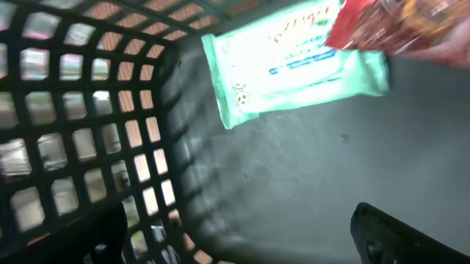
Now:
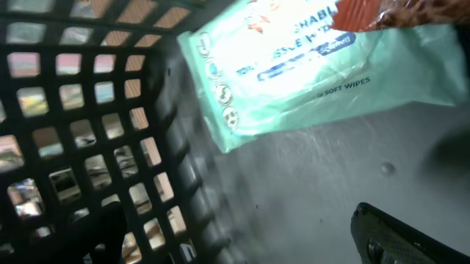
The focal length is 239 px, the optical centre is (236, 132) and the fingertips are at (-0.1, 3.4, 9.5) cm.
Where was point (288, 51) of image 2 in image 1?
[293, 56]
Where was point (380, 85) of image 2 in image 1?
[346, 81]
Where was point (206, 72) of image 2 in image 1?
[227, 65]
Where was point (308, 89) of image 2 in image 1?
[303, 81]
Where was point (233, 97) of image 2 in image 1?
[246, 85]
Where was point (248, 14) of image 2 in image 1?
[267, 29]
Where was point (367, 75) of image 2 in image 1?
[340, 75]
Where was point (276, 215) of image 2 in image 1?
[261, 182]
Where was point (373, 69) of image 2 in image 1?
[344, 72]
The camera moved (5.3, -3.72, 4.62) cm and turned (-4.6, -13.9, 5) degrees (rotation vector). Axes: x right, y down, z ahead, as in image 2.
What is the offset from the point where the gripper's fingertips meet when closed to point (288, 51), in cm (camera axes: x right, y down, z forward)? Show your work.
Match in image 1: (293, 56)
Lens distortion: small
With the camera's turn undone = (293, 56) rotated by (4.6, 13.9, -5) degrees = (353, 18)
Disparity in x = 353 - 288 = 65 px
Pixels from centre = 353 - 236 = 117 px
Depth = (focal length * move right - pixels from centre * move ahead) / disparity = (239 * 5.3 - 117 * 4.62) / 65 = (1266.7 - 540.54) / 65 = 726.16 / 65 = 11.2 cm
Right of the camera = (x - centre x) * depth / focal length = (288 - 236) * 11.2 / 239 = 2.4 cm
Down from the camera = (y - centre y) * depth / focal length = (51 - 132) * 11.2 / 239 = -3.8 cm
Offset = (right, down, depth) - fingertips = (2.4, -3.8, 11.2) - (-0.1, 3.4, 9.5) = (2.5, -7.2, 1.7) cm
Between the fingers? no
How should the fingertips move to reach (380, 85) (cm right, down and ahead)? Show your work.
Match in image 1: (346, 81)
Lens distortion: small
With the camera's turn undone = (346, 81) rotated by (4.6, 13.9, -5) degrees = (424, 36)
Disparity in y = 36 - 85 = -49 px
Pixels from centre = 36 - 132 = -96 px
Depth = (focal length * move down - pixels from centre * move ahead) / disparity = (239 * (-3.72) - (-96) * 4.62) / (-49) = (-889.08 - (-443.52)) / (-49) = -445.56 / (-49) = 9.1 cm
Right of the camera = (x - centre x) * depth / focal length = (380 - 236) * 9.1 / 239 = 5.5 cm
Down from the camera = (y - centre y) * depth / focal length = (85 - 132) * 9.1 / 239 = -1.8 cm
Offset = (right, down, depth) - fingertips = (5.5, -1.8, 9.1) - (-0.1, 3.4, 9.5) = (5.6, -5.2, -0.4) cm
Between the fingers? no
